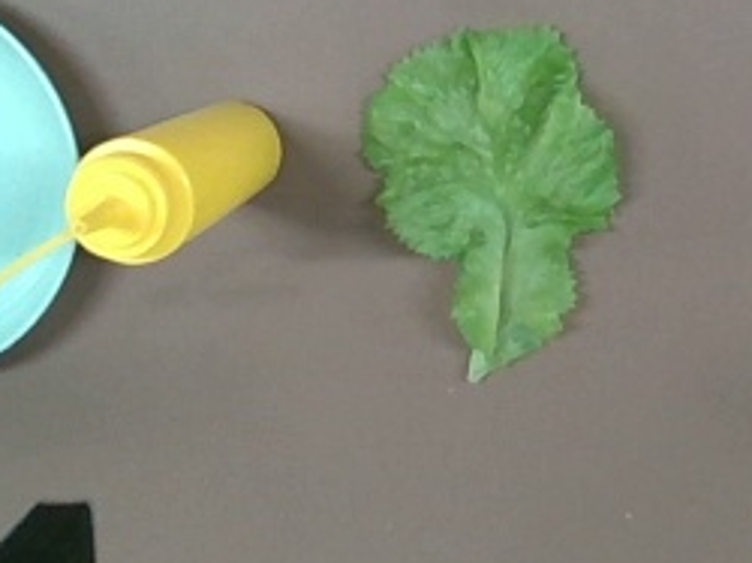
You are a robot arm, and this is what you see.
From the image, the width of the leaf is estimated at 4.4 inches.
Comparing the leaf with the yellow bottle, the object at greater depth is the leaf.
